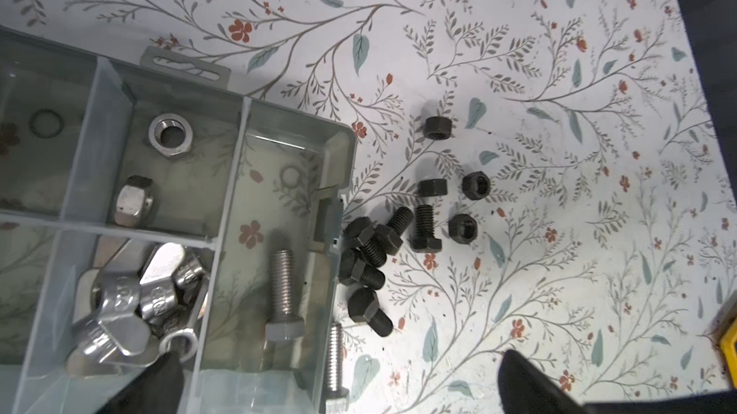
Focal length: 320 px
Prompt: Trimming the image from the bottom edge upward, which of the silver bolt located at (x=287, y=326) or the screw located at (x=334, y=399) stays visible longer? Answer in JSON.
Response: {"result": "the silver bolt"}

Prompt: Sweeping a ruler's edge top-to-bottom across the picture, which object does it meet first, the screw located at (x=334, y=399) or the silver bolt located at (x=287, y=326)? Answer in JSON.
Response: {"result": "the silver bolt"}

